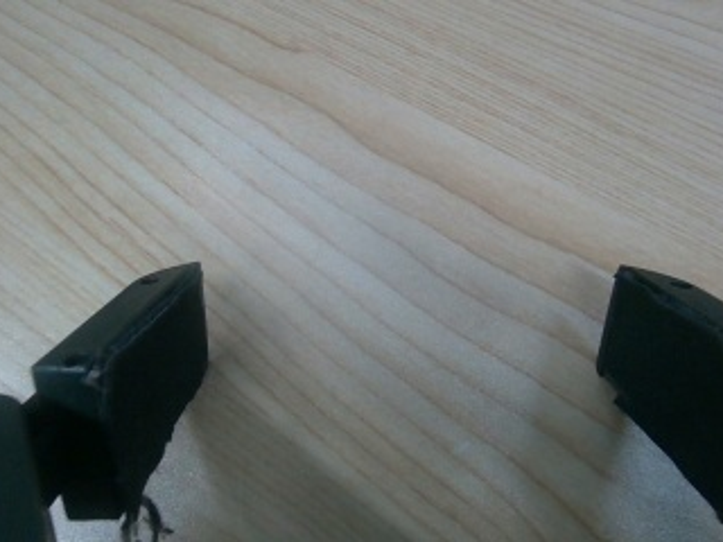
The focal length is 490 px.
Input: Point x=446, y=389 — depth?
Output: 0.099 m or so.
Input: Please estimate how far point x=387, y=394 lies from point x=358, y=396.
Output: approx 0.006 m
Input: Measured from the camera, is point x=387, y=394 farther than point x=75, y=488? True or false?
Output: True
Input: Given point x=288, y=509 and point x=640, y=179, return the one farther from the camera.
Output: Point x=640, y=179.
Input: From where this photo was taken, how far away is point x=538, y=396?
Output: That's 0.098 m.
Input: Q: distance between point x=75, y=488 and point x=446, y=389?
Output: ~0.066 m
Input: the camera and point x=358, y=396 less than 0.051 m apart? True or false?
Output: False
